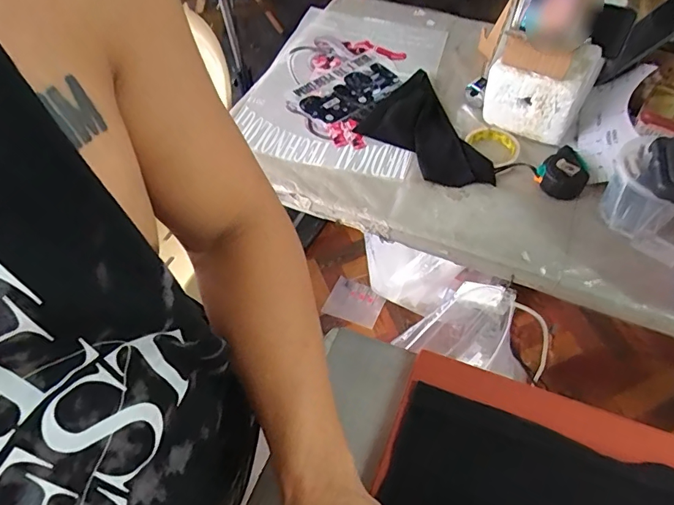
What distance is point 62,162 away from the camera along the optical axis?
185 mm

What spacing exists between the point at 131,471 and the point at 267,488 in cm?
13.8

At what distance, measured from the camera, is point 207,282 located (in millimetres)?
345

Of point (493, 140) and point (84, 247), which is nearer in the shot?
point (84, 247)

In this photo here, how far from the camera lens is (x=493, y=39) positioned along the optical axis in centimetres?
87.8

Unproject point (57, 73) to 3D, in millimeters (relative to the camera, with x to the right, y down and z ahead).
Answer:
(-107, -70, 187)

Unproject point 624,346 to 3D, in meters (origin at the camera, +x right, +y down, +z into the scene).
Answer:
(0.889, 0.290, 1.344)

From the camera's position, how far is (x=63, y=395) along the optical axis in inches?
9.18

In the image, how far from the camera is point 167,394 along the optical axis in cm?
30.2

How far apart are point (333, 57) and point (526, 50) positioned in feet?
1.30

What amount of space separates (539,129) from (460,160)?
143mm

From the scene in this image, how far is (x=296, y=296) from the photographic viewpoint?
35.7 centimetres

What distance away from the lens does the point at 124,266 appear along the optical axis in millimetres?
220

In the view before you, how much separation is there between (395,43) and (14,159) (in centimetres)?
93.9

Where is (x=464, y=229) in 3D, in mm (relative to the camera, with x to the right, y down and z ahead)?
(192, -35, 672)

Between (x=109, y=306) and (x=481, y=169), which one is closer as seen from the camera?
(x=109, y=306)

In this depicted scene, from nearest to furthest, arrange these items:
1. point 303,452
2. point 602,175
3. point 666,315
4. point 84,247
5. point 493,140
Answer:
point 84,247 → point 303,452 → point 666,315 → point 602,175 → point 493,140

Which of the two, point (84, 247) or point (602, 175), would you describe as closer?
point (84, 247)

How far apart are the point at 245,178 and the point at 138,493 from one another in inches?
8.40

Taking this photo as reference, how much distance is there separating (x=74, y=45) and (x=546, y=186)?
67.1 centimetres

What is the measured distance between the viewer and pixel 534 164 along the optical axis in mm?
718

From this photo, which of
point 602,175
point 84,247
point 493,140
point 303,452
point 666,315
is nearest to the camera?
point 84,247

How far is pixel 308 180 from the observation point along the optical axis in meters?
0.75
